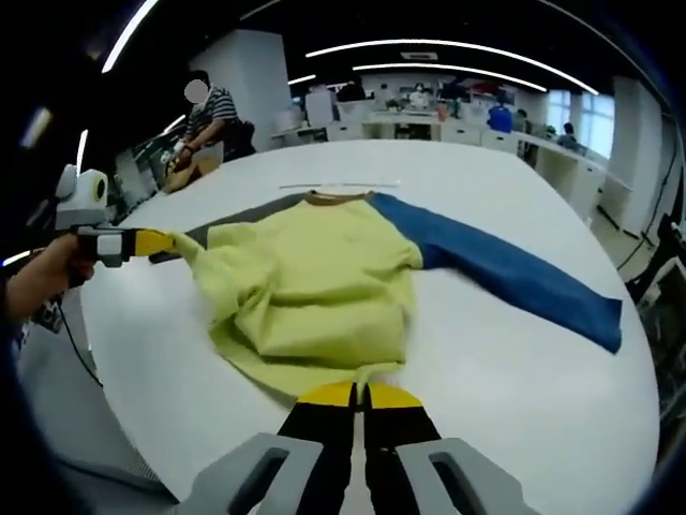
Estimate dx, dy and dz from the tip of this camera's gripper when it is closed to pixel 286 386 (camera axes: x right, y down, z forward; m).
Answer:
(-0.062, 0.027, 0.024)

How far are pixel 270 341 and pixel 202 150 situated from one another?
151.3cm

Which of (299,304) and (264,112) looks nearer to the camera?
(299,304)

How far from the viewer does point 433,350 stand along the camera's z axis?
0.563 ft

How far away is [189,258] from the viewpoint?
0.682 ft

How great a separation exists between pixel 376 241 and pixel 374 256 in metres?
0.034

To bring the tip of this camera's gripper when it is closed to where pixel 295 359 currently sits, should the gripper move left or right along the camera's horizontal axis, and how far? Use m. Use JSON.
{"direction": "left", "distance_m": 0.058}

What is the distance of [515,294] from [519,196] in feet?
1.075

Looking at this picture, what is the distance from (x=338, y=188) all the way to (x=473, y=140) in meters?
2.001

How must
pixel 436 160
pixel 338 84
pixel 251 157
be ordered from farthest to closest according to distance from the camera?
pixel 338 84, pixel 251 157, pixel 436 160

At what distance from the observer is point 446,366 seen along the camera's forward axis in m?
0.159

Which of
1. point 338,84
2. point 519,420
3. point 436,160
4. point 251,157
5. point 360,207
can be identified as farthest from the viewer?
point 338,84

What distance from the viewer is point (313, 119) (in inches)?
78.65

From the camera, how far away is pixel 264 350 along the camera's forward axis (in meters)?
0.162

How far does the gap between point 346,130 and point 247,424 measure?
2.453 metres

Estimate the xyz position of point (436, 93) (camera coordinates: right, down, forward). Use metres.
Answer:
(1.989, -4.398, 3.894)

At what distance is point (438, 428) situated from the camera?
12.4 cm

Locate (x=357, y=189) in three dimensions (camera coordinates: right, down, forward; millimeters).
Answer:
(7, -176, 438)

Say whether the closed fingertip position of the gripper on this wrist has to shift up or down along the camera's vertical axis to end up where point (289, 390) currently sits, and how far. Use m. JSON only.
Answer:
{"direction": "down", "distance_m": 0.029}

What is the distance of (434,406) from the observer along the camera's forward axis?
137 millimetres

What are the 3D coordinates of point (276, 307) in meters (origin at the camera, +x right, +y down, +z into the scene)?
(-0.075, 0.030, 0.209)

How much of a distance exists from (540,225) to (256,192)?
2.085ft

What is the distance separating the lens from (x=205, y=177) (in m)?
0.945

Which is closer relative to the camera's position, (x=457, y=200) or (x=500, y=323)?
(x=500, y=323)

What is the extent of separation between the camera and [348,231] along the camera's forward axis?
0.310 metres

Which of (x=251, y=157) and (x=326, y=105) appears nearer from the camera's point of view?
(x=251, y=157)

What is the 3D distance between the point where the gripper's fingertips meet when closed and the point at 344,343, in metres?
0.032
